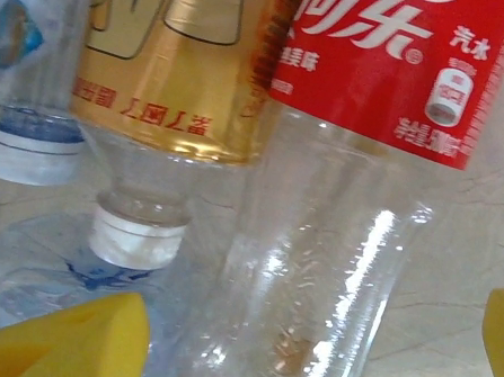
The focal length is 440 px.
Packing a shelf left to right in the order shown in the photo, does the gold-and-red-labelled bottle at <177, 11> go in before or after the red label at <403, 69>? before
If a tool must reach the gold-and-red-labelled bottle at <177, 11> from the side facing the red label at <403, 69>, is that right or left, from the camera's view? right
